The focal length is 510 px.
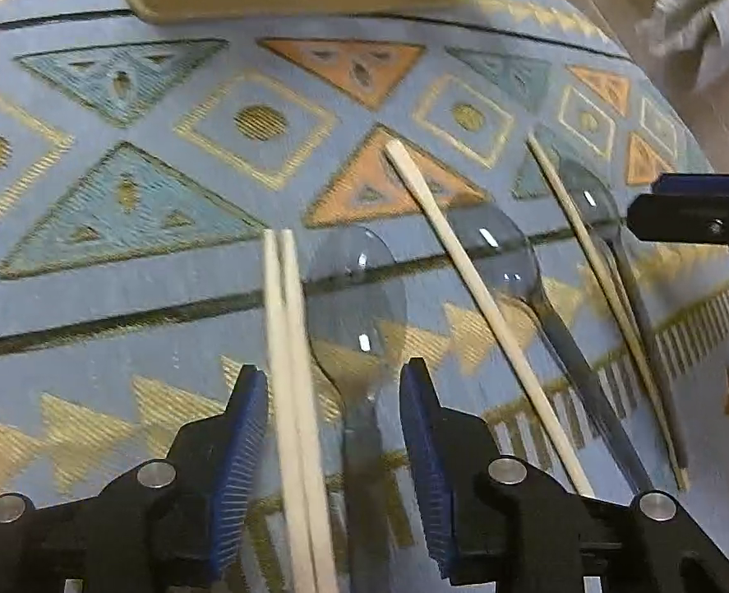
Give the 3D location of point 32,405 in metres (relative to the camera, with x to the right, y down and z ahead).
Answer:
(-0.092, 0.033, 0.118)

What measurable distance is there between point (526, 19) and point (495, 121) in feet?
0.409

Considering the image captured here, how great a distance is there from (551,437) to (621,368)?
60 millimetres

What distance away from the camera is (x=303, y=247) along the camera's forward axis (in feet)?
0.553

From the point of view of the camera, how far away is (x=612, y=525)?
0.072 m

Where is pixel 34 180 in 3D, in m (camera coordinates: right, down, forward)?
(-0.107, -0.036, 0.136)

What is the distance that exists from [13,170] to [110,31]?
7.4cm

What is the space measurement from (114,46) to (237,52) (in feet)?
0.168

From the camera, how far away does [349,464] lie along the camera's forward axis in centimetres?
15.1

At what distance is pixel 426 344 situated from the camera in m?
0.176

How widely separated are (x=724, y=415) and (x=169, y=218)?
310 mm

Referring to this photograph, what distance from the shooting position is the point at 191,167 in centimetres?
16.1

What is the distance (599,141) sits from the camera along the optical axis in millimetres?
272

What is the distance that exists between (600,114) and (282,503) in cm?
28.9

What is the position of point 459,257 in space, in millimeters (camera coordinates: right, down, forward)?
(36, -14, 191)

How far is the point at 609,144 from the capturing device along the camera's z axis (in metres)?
0.277

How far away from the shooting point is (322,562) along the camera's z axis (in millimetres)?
135

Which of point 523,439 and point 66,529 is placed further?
point 523,439

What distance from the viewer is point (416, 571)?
0.482 ft

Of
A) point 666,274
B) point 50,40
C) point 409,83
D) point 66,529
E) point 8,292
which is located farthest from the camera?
point 666,274

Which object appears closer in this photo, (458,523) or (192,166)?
(458,523)

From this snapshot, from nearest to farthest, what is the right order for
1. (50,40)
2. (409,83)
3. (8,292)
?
(8,292)
(50,40)
(409,83)

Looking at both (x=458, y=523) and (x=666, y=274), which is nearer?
(x=458, y=523)
